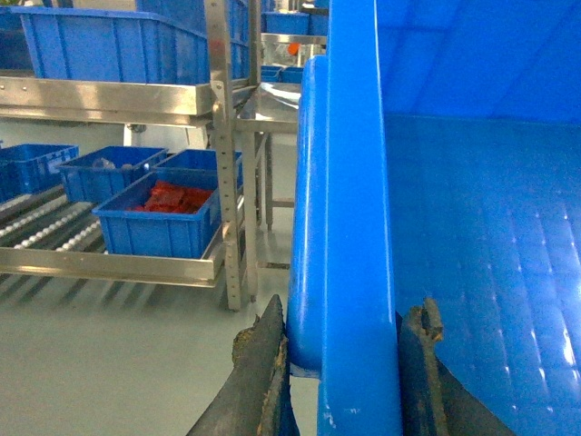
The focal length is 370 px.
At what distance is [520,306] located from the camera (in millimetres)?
241

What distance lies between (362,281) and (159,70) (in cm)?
100.5

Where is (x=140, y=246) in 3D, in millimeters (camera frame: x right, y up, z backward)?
(-537, -67, -1229)

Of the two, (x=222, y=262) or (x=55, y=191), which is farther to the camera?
(x=55, y=191)

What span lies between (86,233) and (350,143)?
61.15 inches

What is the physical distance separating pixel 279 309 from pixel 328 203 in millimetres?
32

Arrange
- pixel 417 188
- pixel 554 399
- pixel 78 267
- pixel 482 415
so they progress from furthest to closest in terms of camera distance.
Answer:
pixel 78 267 > pixel 417 188 > pixel 554 399 > pixel 482 415

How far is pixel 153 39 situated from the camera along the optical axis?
0.883 metres

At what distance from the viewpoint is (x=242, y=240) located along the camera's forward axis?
1457mm

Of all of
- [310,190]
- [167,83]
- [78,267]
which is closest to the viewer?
[310,190]

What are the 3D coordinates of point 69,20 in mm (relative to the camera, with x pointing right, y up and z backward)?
(-541, 484, -855)

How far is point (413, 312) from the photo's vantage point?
8.4 centimetres

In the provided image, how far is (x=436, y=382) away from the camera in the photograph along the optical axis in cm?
6.6

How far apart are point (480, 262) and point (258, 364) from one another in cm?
22.4

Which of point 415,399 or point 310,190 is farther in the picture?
point 310,190

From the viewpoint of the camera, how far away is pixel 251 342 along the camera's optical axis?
0.084 meters

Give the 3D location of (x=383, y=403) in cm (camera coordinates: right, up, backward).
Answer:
(1.6, -3.3, -6.9)

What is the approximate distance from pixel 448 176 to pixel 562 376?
149 millimetres

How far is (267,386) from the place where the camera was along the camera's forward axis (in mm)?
67

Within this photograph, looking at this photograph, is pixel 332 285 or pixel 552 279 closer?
pixel 332 285

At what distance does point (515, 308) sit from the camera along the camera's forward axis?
0.789 ft

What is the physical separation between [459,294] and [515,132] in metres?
0.152

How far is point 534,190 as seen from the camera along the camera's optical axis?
278mm
